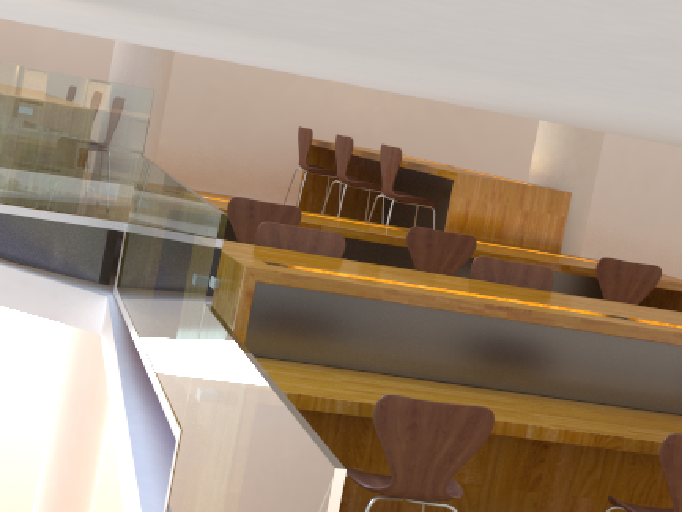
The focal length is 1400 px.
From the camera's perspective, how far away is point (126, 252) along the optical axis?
7667 millimetres

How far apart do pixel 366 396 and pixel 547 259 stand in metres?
3.61

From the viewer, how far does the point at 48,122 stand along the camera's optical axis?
7630 millimetres

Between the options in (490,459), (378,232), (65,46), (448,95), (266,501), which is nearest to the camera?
(448,95)

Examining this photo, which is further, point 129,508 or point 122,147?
point 122,147

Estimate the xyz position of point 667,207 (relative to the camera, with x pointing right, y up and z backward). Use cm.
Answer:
(250, 38, -1104)

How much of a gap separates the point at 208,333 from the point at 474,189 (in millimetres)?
4117

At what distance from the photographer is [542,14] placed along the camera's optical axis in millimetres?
815

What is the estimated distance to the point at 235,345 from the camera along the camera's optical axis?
164 inches

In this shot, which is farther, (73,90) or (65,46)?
(65,46)

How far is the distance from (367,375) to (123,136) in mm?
3294

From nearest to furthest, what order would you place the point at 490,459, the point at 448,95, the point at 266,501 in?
the point at 448,95
the point at 266,501
the point at 490,459

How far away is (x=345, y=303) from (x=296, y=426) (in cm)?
175

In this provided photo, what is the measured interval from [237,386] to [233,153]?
786 centimetres

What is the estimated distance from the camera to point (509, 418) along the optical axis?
4.73 meters

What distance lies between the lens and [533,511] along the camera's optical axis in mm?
5306

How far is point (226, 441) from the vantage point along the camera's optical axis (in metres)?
4.08

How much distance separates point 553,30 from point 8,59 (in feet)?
35.0

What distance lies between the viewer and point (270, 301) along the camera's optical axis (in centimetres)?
493

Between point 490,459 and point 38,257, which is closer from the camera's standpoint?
point 490,459

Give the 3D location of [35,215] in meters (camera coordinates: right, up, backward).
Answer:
(-1.70, 0.23, -7.68)

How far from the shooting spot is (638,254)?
37.2 feet

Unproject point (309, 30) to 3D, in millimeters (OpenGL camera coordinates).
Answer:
(-31, 218, -1347)
